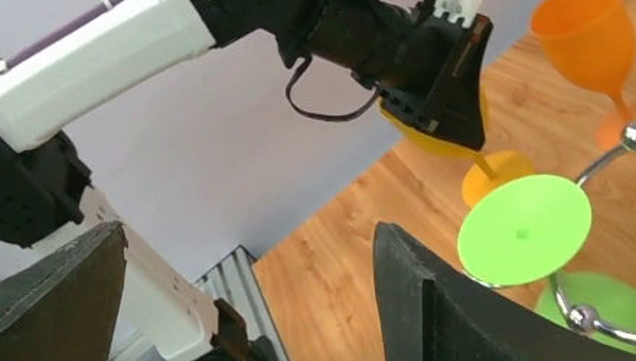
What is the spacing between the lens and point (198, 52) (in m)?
0.429

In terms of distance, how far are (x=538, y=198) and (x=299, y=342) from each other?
1.506 ft

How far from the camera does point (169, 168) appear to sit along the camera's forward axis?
2.878ft

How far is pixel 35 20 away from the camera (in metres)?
0.741

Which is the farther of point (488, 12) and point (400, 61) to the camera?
point (488, 12)

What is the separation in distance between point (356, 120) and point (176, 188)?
285 mm

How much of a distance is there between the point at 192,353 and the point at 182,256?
359 mm

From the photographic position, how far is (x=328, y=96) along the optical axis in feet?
2.977

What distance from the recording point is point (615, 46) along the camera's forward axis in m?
0.576

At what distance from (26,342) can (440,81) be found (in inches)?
16.62

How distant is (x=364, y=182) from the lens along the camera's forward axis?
2.911ft

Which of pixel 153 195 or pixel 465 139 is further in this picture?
pixel 153 195

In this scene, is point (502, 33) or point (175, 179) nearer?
point (175, 179)

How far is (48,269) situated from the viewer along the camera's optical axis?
105 mm

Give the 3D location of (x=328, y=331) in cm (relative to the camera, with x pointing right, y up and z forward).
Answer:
(1.0, -17.6, 73.8)

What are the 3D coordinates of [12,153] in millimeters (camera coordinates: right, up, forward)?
(-230, 20, 449)

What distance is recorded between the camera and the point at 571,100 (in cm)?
75.6

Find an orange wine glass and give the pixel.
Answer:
[583,28]
